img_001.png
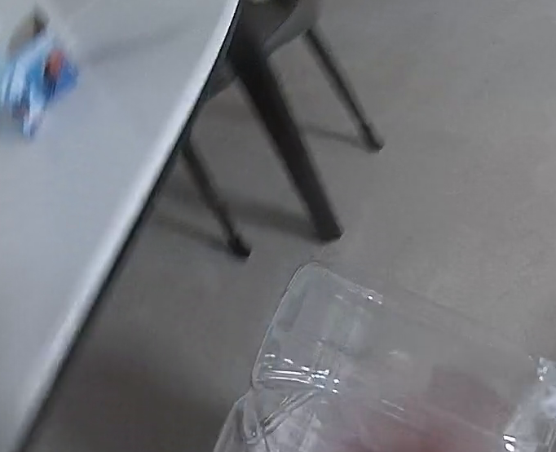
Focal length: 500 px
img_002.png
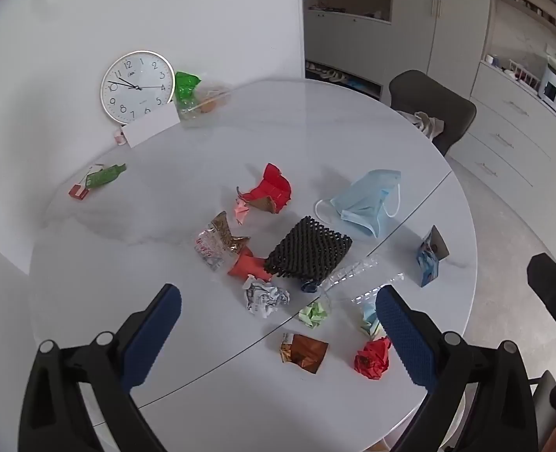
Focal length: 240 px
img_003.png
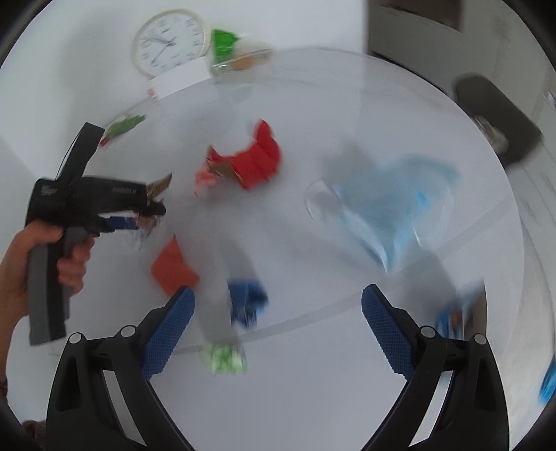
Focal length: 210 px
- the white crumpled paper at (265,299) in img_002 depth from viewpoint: 0.318 m
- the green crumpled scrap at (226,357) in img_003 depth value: 0.162 m
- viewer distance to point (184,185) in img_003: 0.304 m
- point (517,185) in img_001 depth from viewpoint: 1.077 m
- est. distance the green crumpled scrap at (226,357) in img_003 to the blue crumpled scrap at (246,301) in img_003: 0.056 m
